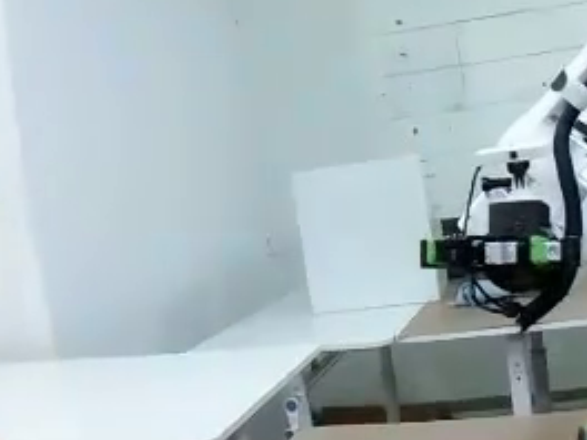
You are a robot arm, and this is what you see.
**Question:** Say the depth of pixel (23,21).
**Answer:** Around 1.950 meters.

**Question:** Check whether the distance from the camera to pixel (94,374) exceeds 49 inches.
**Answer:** Yes.

